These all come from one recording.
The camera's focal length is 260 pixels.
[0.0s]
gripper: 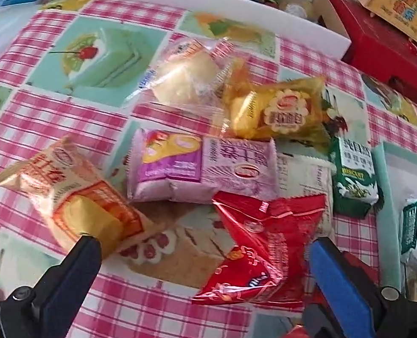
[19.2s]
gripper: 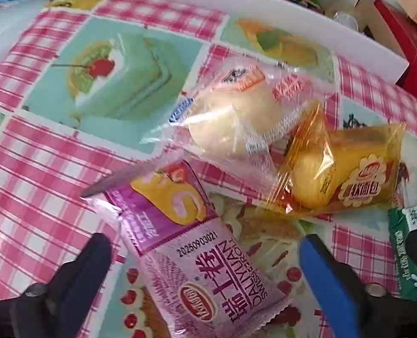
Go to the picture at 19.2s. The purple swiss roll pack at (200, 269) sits 10.5 centimetres from the camera.
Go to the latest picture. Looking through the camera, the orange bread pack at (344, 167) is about 13.0 centimetres away.
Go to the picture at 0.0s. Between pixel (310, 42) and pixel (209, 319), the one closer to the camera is pixel (209, 319).
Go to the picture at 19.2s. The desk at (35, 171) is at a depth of 14.5 centimetres.
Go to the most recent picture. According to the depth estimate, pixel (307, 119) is 14.1 centimetres from the camera.
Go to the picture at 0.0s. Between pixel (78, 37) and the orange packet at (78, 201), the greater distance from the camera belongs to pixel (78, 37).
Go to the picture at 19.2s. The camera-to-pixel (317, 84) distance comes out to 21.3 centimetres.
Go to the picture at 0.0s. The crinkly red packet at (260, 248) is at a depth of 12.5 centimetres.
